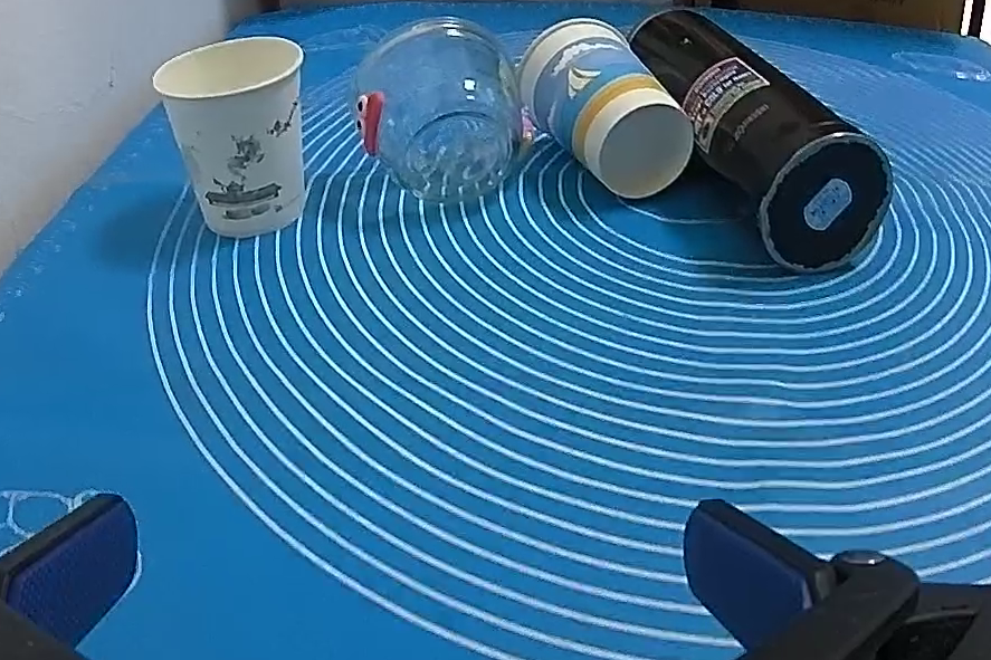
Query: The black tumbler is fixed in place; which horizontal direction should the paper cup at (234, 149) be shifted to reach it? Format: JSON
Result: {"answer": "right"}
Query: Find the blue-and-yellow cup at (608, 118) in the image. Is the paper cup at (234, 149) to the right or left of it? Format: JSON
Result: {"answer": "left"}
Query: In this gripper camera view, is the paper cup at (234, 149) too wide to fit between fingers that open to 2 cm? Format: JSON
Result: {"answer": true}
